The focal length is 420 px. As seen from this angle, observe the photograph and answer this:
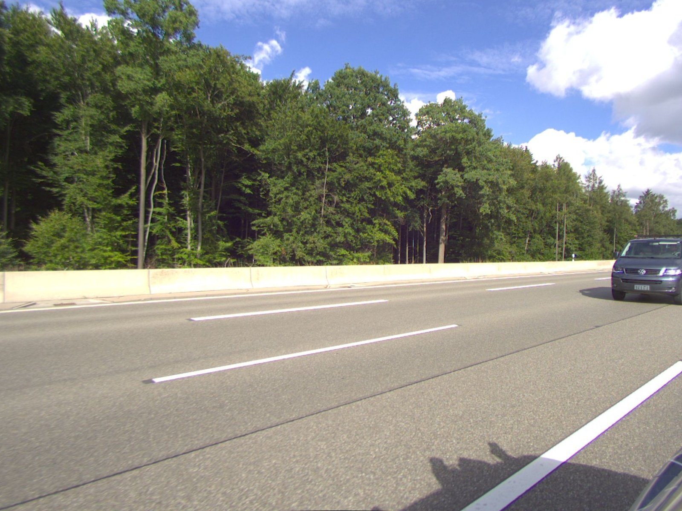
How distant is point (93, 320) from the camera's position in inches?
344

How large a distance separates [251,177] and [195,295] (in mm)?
42271

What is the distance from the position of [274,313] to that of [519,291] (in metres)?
10.2

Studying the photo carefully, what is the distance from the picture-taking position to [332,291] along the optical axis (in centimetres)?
1526

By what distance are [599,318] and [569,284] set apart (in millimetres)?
11003

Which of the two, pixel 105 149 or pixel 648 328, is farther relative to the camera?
pixel 105 149

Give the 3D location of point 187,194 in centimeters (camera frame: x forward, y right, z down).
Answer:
(4709, -1703, -652)

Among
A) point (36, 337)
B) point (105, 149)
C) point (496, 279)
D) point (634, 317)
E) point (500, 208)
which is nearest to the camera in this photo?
point (36, 337)

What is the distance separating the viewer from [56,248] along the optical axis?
2945cm

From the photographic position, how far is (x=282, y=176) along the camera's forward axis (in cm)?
5257

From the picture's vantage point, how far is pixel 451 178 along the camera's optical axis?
5034cm

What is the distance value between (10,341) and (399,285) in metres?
13.4

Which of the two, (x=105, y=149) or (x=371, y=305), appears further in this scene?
(x=105, y=149)

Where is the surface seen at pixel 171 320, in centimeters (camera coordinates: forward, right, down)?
(873, -349, 129)

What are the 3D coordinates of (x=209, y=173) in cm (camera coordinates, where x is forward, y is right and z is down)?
(5525, -1719, -1029)

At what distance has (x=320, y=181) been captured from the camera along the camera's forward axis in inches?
1791

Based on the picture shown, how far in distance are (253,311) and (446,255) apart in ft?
214

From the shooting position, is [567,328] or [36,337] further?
[567,328]

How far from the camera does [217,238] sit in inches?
2046

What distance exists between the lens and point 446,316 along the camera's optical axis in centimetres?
974

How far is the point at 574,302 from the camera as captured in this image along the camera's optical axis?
12443 mm

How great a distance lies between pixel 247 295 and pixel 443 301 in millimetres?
6218

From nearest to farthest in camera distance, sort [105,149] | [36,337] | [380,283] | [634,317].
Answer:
[36,337]
[634,317]
[380,283]
[105,149]
